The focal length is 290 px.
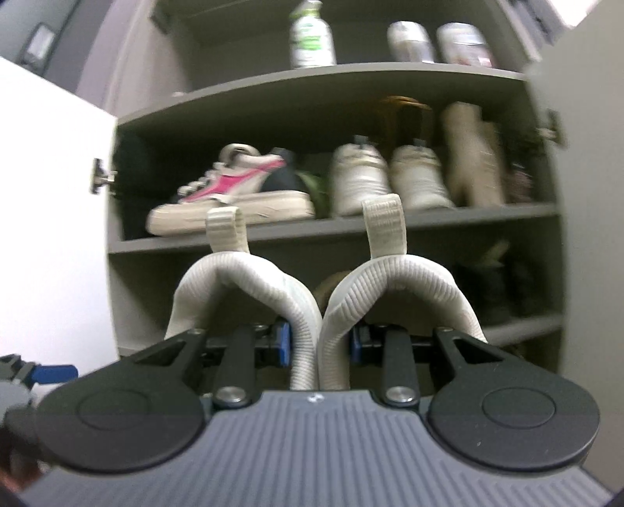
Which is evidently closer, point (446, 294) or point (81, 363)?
point (446, 294)

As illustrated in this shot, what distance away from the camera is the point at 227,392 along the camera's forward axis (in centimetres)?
5.8

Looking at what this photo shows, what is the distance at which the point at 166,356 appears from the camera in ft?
0.243

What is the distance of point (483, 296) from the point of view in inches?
16.46

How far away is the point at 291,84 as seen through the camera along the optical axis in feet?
1.419

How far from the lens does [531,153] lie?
0.392m

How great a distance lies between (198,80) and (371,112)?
55.9cm

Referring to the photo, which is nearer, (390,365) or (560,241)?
(390,365)

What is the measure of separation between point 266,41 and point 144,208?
2.074ft

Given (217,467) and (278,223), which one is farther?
(278,223)

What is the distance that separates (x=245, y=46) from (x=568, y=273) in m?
0.995

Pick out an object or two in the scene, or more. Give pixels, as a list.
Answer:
- grey shoe cabinet [351, 228]

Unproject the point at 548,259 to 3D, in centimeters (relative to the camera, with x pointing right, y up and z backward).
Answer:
(40.0, -1.9, -39.1)

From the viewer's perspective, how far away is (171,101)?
1.432 feet

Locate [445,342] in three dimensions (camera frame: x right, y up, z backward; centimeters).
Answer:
(3.9, -2.8, -7.9)

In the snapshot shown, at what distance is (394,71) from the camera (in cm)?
40.4

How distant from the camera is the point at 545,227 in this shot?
398 millimetres

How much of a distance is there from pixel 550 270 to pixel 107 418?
1.843ft
